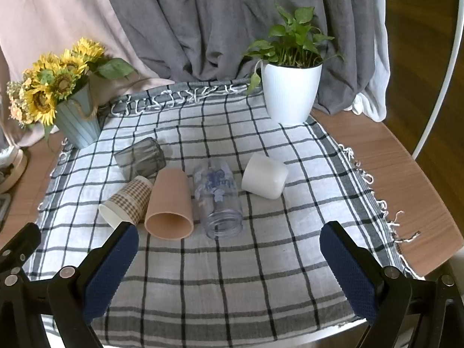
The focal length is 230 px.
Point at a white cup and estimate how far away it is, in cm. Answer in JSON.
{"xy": [265, 175], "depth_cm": 36.1}
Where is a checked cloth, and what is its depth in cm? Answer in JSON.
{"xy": [261, 285], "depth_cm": 28.7}
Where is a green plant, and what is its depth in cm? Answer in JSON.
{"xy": [296, 40], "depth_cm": 38.6}
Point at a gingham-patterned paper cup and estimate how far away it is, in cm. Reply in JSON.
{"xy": [128, 205], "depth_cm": 33.8}
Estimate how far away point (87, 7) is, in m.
0.41
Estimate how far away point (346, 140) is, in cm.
49.5
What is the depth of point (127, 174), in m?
0.46
